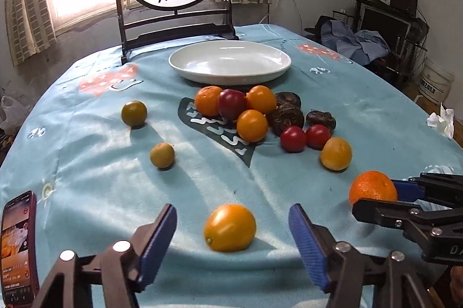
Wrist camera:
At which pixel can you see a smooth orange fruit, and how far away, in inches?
(229, 227), 5.4 in
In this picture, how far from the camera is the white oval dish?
17.1 in
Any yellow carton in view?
no
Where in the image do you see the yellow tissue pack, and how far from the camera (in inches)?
I can't find the yellow tissue pack in this picture.
